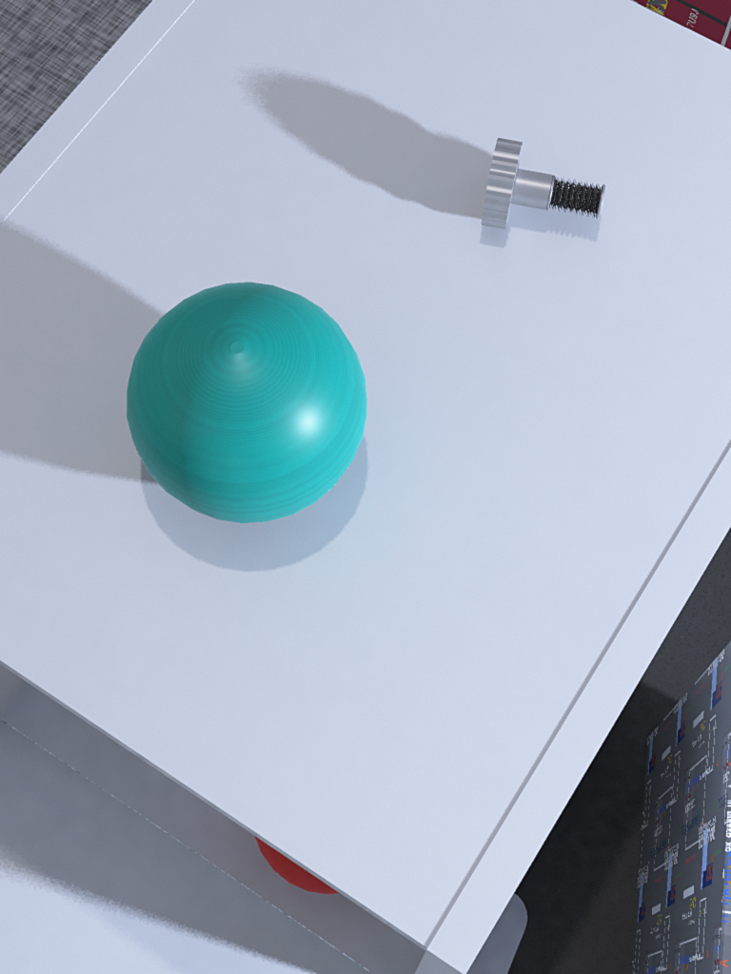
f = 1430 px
> If I'm looking through this camera, how far away is the spot at pixel (393,937)? Tell me briefly.
692 mm from the camera.
> At what distance from the camera does the ball at pixel (246,402) appear? Tell me briefly.
386 mm from the camera.
> Does the gap between the lens and the bolt at pixel (531,188) exceed 700 mm? Write 1 for yes and 0 for no.
0
> What's the distance from my viewpoint to the spot at pixel (498,424)? Answer in a sentence.
Its depth is about 457 mm.
> I need the actual distance from the bolt at pixel (531,188) to the ball at pixel (246,402), not the on-screen one. Tell me briefly.
roughly 140 mm
> Is the spot at pixel (64,70) or is the spot at pixel (361,594) the farther one from the camera? Answer in a sentence.
I'd go with the spot at pixel (64,70).
> Need depth of the spot at pixel (359,159) from the camera. Tell me briefly.
About 494 mm.
